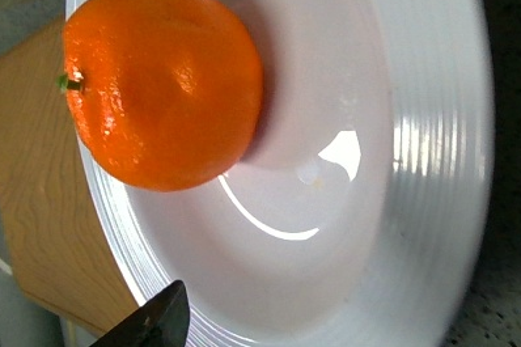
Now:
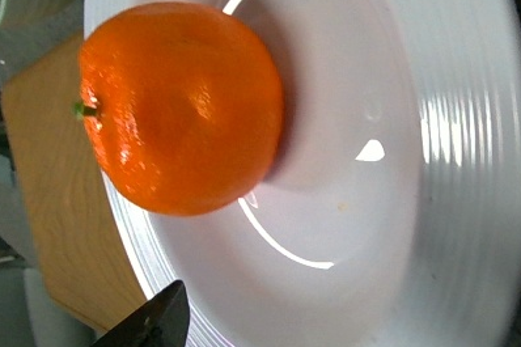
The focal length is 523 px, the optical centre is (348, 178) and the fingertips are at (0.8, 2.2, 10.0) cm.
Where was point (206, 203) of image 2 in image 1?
[186, 178]
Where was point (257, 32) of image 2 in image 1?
[237, 14]
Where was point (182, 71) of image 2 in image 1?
[166, 47]
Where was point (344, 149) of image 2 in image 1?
[320, 131]
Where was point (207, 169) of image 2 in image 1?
[189, 143]
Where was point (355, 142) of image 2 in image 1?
[330, 123]
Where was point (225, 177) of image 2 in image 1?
[206, 152]
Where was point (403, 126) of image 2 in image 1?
[376, 110]
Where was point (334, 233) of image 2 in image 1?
[308, 209]
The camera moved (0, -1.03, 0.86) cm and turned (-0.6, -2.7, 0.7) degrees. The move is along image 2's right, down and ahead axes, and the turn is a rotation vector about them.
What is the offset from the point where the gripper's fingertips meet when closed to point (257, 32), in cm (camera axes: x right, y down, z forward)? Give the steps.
Match in image 1: (237, 14)
Lens distortion: small
With the camera's turn undone = (237, 14) rotated by (0.6, 2.7, -0.7) degrees = (260, 11)
Disparity in y = 11 - 32 = -21 px
Pixels from centre = 11 - 178 = -167 px
Depth = (focal length * move down - pixels from centre * move ahead) / disparity = (523 * (-1.03) - (-167) * 0.86) / (-21) = (-538.69 - (-143.62)) / (-21) = -395.07 / (-21) = 18.8 cm
Right of the camera = (x - centre x) * depth / focal length = (257 - 348) * 18.8 / 523 = -3.3 cm
Down from the camera = (y - centre y) * depth / focal length = (32 - 178) * 18.8 / 523 = -5.2 cm
From the fingertips = (right, down, depth) - fingertips = (-3.3, -5.2, 18.8) - (0.8, 2.2, 10.0) = (-4.1, -7.4, 8.8) cm
Between the fingers? no
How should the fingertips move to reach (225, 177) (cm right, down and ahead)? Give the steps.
Match in image 1: (206, 152)
Lens distortion: small
With the camera's turn undone = (206, 152) rotated by (0.6, 2.7, -0.7) degrees = (232, 148)
Disparity in y = 148 - 177 = -29 px
Pixels from centre = 148 - 178 = -30 px
Depth = (focal length * move down - pixels from centre * move ahead) / disparity = (523 * (-1.03) - (-30) * 0.86) / (-29) = (-538.69 - (-25.8)) / (-29) = -512.89 / (-29) = 17.7 cm
Right of the camera = (x - centre x) * depth / focal length = (225 - 348) * 17.7 / 523 = -4.2 cm
Down from the camera = (y - centre y) * depth / focal length = (177 - 178) * 17.7 / 523 = 0.0 cm
From the fingertips = (right, down, depth) - fingertips = (-4.2, 0.0, 17.7) - (0.8, 2.2, 10.0) = (-5.0, -2.2, 7.7) cm
Between the fingers? no
